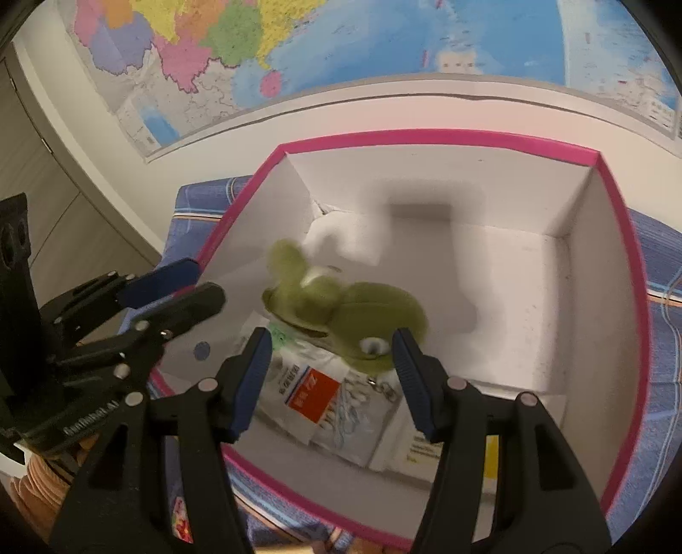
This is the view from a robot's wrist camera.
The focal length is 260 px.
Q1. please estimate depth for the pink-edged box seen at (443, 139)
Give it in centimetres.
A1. 16.7

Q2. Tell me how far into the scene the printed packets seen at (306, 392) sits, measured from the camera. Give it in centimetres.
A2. 18.1

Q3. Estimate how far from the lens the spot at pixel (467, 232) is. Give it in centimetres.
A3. 22.6

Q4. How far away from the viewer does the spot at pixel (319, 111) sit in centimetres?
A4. 23.2

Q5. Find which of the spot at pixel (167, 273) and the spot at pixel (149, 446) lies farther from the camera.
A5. spot at pixel (167, 273)

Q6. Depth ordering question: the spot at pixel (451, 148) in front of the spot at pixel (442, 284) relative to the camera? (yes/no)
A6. Yes.

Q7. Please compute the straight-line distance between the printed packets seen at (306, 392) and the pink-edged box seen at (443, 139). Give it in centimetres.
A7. 21.6

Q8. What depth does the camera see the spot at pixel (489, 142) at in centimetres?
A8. 14.8

